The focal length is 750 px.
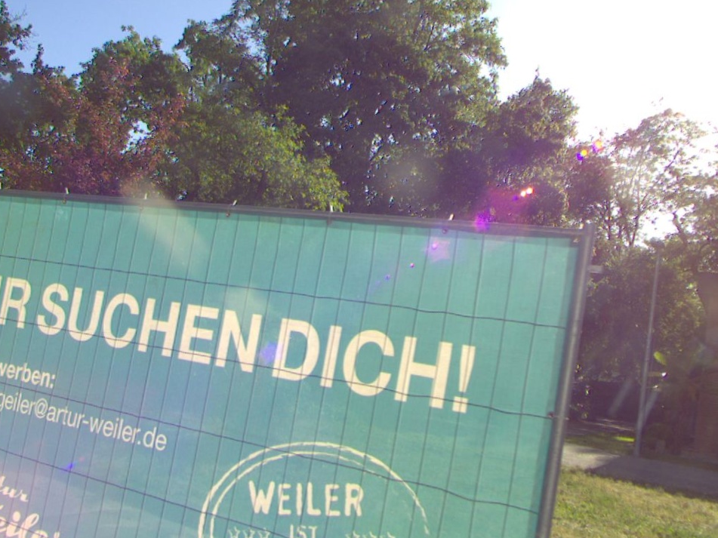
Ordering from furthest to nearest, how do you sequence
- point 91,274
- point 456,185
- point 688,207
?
point 688,207
point 456,185
point 91,274

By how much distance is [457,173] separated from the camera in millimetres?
22467

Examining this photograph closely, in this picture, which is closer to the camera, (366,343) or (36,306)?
(366,343)

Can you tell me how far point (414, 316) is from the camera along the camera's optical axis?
107 inches

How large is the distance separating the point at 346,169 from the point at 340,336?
18.3 meters

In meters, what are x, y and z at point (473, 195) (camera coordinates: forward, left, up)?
(22.43, -3.38, 2.09)

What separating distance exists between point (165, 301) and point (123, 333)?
0.88 ft

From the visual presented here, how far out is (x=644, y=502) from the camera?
10.1 meters

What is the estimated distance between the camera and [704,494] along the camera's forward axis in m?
12.2

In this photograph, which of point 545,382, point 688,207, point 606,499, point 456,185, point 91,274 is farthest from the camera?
point 688,207

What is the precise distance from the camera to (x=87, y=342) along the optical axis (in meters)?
3.34

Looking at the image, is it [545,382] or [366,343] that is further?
[366,343]

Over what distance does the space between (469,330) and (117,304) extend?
1.63 m

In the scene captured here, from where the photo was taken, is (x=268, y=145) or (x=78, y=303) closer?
(x=78, y=303)

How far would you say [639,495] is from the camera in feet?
35.2

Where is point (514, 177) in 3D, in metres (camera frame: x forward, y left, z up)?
(23.88, -4.87, 2.73)

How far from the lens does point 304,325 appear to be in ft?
9.50

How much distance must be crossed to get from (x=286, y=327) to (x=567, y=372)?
1.09 metres

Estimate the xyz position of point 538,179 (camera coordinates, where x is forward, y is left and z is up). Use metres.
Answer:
(24.12, -5.68, 2.69)

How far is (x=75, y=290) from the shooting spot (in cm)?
344

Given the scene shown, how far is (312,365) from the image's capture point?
9.34ft

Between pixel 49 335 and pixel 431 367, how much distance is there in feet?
6.18

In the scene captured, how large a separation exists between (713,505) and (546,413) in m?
10.2
